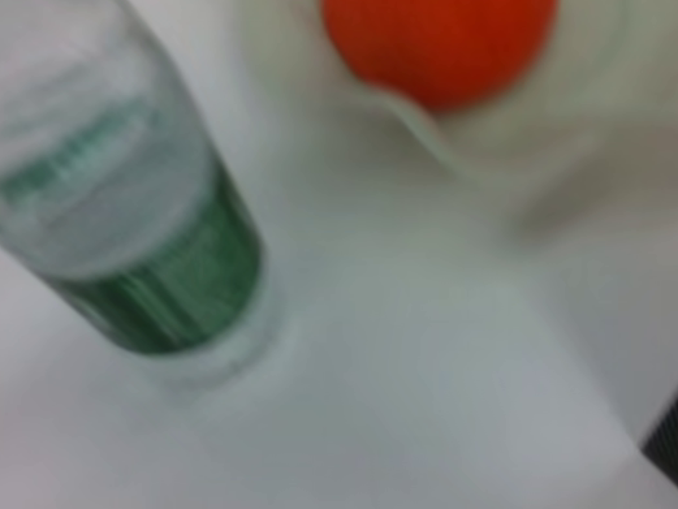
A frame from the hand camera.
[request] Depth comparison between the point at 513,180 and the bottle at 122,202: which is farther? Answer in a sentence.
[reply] Seen from the camera, of the point at 513,180 and the bottle at 122,202 the further one is the point at 513,180.
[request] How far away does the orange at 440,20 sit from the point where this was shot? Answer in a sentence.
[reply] From where the picture was taken, the orange at 440,20 is about 25.8 cm away.
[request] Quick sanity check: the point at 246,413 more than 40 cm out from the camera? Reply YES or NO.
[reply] NO
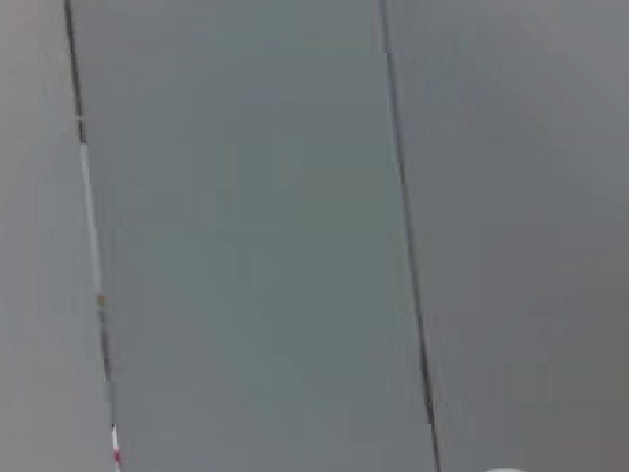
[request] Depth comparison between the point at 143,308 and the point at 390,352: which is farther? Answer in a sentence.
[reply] Seen from the camera, of the point at 143,308 and the point at 390,352 the further one is the point at 143,308.
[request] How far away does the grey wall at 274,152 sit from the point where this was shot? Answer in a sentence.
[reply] From where the picture was taken, the grey wall at 274,152 is about 62.0 cm away.
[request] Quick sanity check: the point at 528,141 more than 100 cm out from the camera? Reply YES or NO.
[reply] NO
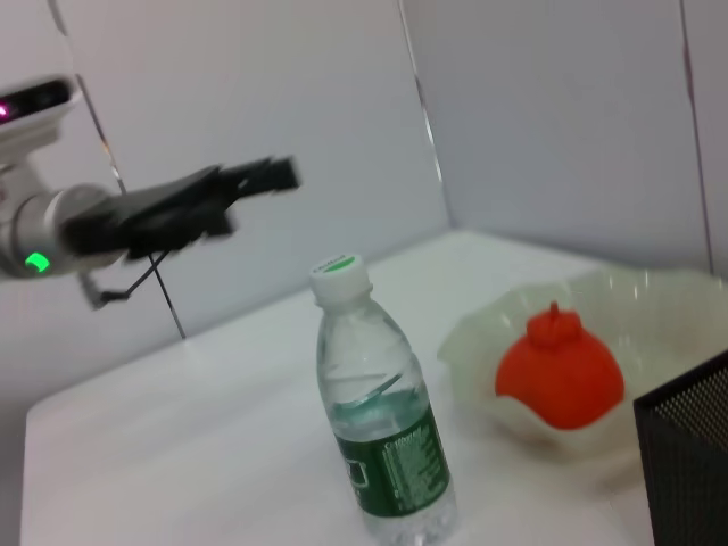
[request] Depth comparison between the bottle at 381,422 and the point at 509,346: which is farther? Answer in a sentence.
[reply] Seen from the camera, of the bottle at 381,422 and the point at 509,346 the further one is the point at 509,346.
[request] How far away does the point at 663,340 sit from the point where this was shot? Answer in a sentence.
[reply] From where the picture was taken, the point at 663,340 is about 52.7 cm away.
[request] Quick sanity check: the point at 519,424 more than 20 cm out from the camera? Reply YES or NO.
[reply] YES
